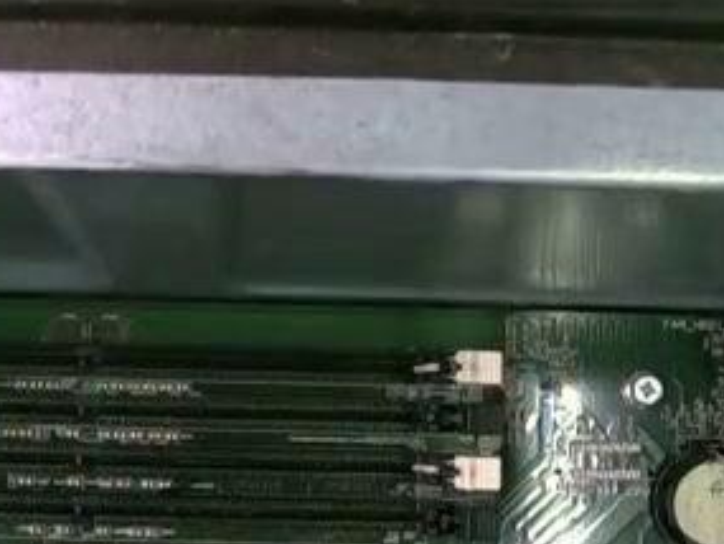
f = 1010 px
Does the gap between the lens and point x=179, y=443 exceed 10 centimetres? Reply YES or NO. YES
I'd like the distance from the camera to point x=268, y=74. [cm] 6.7
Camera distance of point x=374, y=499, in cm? 20.9
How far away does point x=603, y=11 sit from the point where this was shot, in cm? 7.0
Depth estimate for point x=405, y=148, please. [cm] 6.8
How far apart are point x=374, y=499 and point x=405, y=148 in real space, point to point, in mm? 152
